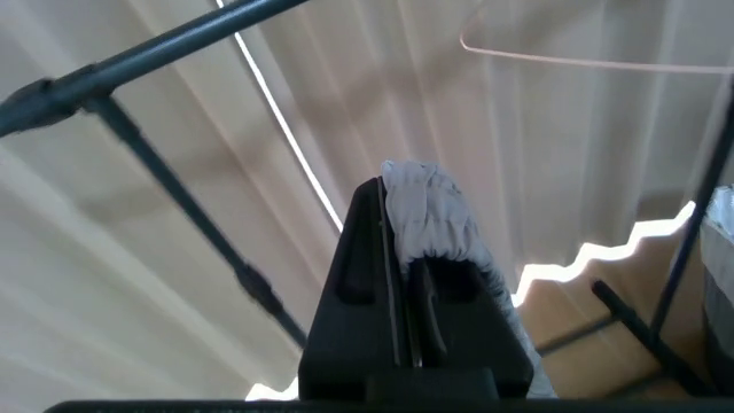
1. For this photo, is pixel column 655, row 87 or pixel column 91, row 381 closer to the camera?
Pixel column 655, row 87
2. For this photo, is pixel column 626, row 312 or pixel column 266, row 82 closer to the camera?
Pixel column 266, row 82
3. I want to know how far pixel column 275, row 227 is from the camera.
72.8 centimetres
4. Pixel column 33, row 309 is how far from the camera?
70.6 centimetres
